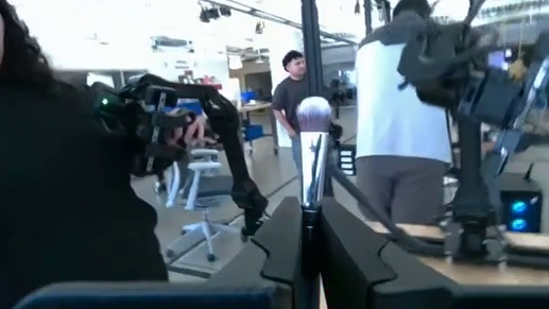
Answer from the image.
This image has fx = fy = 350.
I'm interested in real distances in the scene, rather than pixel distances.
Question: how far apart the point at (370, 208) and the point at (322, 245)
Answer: about 82.8 centimeters

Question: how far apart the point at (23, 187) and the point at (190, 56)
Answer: about 533.9 centimeters

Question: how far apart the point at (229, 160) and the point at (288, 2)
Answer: about 486.7 centimeters

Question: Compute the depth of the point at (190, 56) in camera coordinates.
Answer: about 556.0 centimeters

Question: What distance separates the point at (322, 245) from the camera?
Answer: about 9.5 centimeters

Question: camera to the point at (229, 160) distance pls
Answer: about 102.6 centimeters

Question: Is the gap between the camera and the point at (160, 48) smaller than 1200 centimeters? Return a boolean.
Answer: true

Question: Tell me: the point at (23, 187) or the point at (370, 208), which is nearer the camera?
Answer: the point at (23, 187)

